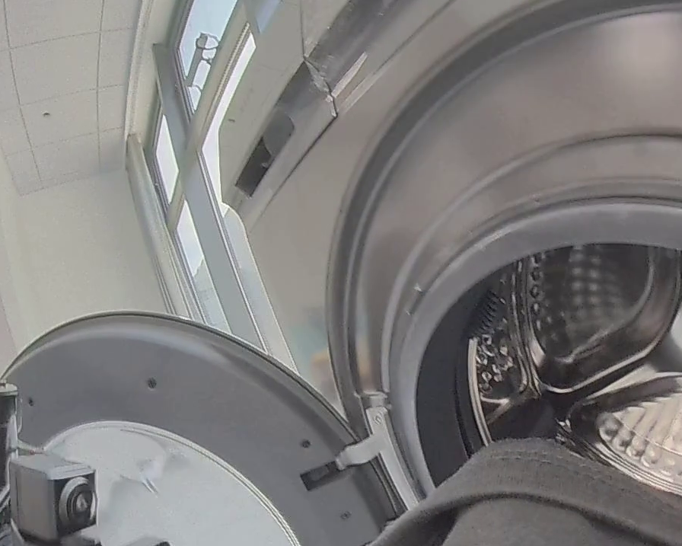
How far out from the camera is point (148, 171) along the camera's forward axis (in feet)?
13.09

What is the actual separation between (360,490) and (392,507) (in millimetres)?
36

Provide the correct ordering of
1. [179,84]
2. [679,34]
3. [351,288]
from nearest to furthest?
[679,34]
[351,288]
[179,84]

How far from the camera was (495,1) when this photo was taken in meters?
0.13

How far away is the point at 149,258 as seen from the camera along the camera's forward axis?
402.9 centimetres

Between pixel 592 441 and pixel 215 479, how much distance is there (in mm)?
480

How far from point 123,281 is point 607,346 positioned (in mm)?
4243

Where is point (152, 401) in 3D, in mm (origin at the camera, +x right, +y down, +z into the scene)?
(-152, 93, 301)

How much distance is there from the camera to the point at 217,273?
9.461ft

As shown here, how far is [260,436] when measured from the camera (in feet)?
0.96

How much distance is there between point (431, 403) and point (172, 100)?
10.476 feet

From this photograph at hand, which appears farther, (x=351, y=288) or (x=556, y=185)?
(x=351, y=288)

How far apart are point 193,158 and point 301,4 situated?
9.570ft

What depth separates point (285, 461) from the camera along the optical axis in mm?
290

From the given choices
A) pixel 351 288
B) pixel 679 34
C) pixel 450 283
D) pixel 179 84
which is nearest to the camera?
pixel 679 34

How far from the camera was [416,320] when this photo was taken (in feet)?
0.75

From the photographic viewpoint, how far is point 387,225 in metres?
0.24

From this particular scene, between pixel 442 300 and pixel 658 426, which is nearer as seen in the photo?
pixel 442 300

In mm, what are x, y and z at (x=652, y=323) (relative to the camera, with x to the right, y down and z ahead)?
(334, 44, 339)

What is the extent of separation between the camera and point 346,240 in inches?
10.47

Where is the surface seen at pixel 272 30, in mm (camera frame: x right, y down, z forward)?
(-58, -176, 283)

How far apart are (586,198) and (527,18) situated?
2.84 inches

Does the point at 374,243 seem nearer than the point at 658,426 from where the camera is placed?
Yes
